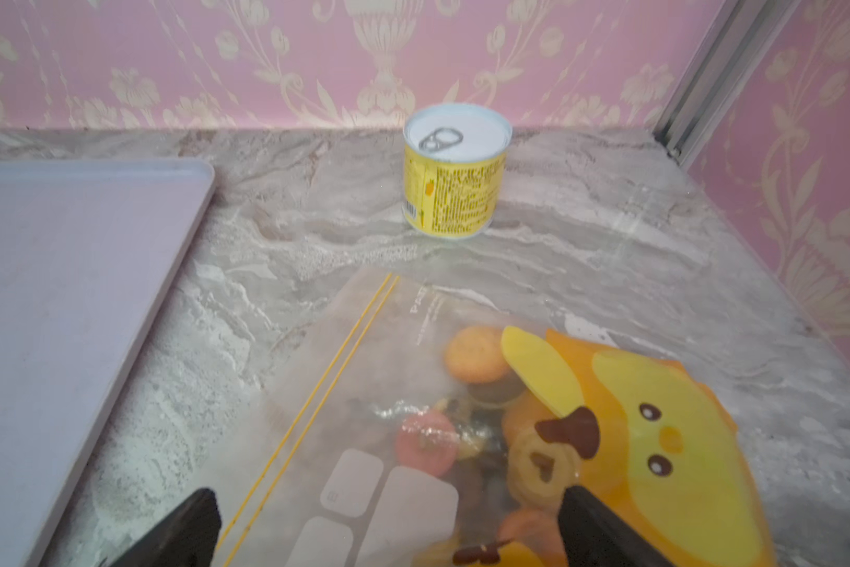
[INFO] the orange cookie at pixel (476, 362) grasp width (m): 0.032
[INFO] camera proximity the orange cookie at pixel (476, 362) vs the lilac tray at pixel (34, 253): orange cookie
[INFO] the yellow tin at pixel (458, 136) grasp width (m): 0.068
